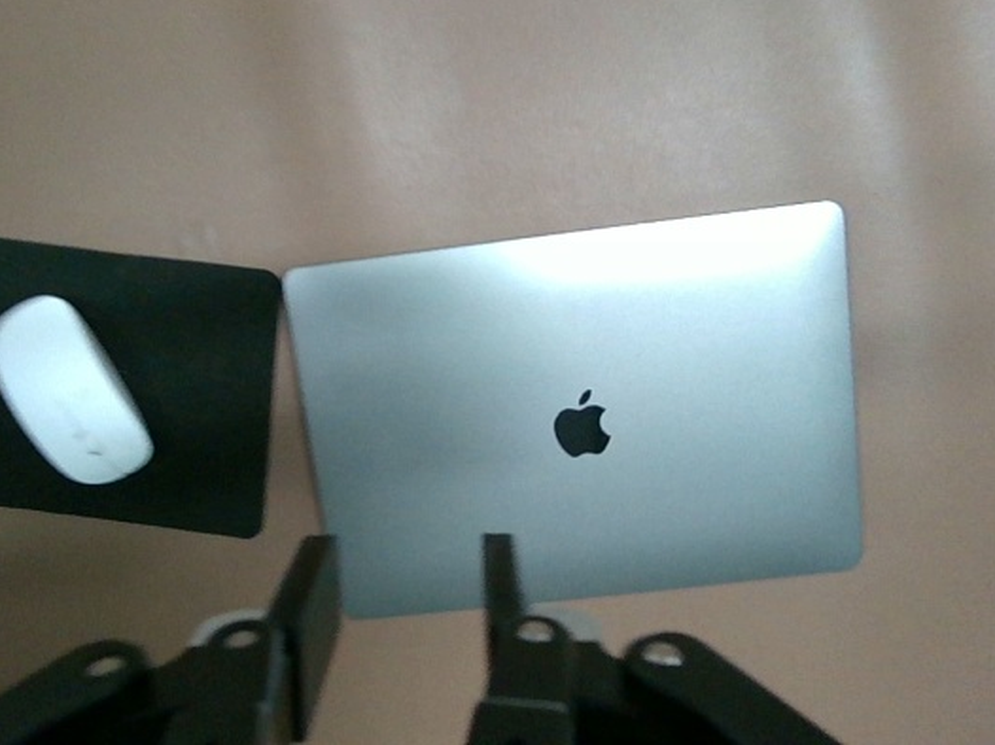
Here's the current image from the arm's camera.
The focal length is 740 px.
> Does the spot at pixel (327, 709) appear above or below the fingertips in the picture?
below
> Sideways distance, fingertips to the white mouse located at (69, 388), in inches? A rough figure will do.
left 8
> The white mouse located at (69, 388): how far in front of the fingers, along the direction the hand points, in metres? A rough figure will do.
0.24
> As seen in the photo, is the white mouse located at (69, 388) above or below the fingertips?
above
